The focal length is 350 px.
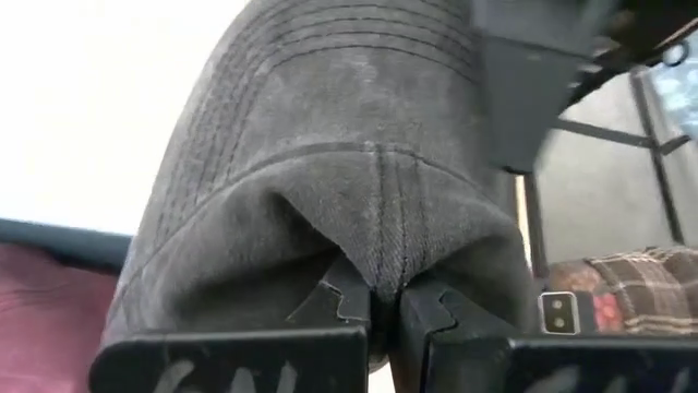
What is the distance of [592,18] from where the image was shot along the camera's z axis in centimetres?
10.3

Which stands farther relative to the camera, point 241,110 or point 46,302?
point 46,302

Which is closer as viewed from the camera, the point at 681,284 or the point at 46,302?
the point at 46,302

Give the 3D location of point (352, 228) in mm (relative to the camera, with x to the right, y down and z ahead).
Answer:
(0, 7, 83)

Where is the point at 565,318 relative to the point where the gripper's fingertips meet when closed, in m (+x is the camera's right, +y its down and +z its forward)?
(0.215, 0.106, 0.259)

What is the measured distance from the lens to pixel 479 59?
0.358ft

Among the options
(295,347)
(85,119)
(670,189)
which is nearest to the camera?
(295,347)

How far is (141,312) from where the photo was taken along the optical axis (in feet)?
0.350

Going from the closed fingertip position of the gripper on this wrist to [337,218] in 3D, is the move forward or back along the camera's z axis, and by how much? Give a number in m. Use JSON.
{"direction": "back", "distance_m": 0.025}

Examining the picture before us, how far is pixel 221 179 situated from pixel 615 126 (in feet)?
7.871

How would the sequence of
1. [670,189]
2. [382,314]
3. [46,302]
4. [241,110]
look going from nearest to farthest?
1. [382,314]
2. [241,110]
3. [46,302]
4. [670,189]

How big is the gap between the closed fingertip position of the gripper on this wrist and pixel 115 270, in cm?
23.7

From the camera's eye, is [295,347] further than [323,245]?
No

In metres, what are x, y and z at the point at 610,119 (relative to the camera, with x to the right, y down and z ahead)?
(1.436, -0.443, 1.939)

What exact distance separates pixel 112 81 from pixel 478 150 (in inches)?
15.91

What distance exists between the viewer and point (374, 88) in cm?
10.1

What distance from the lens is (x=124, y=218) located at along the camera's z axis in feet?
1.072

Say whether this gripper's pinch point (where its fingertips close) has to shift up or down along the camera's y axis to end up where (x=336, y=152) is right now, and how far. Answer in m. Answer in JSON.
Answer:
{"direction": "up", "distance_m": 0.031}

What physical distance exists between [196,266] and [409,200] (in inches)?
2.31

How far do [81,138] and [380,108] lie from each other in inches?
14.37

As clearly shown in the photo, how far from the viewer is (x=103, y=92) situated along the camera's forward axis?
1.183 feet

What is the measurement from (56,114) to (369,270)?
40.5 cm

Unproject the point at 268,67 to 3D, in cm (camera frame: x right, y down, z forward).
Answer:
(-2.5, -4.0, 10.6)

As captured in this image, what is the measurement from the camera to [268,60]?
0.349 feet

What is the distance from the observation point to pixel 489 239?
0.310 feet

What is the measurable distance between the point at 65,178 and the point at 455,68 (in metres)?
0.369

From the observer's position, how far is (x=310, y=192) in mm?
86
